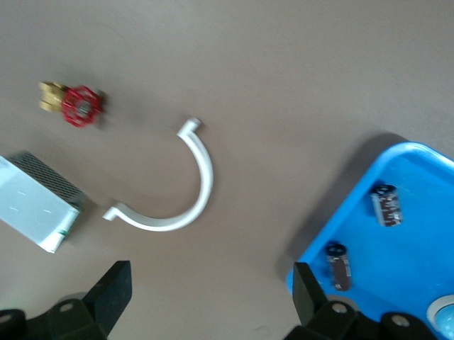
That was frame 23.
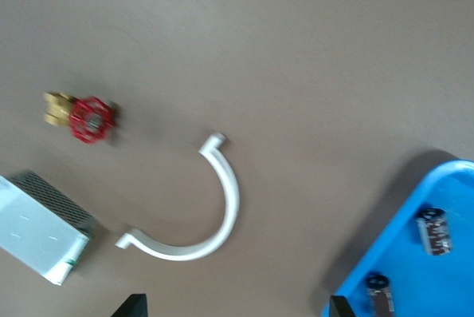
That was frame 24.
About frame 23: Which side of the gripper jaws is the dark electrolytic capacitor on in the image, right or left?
right
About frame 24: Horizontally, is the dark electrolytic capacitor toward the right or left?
right
